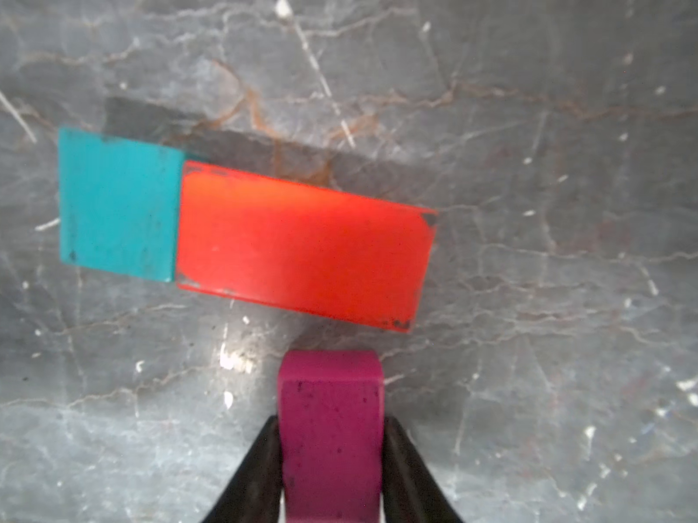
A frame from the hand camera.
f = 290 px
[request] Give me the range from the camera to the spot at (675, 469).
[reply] Approximately 101 millimetres.
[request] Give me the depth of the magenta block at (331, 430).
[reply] It's about 79 millimetres away.
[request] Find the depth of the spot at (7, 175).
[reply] Estimated at 78 millimetres.
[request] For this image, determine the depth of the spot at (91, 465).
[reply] 98 millimetres.
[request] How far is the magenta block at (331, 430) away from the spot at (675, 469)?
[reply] Around 115 millimetres, point to point.
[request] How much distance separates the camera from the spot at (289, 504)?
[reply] Estimated at 81 millimetres.
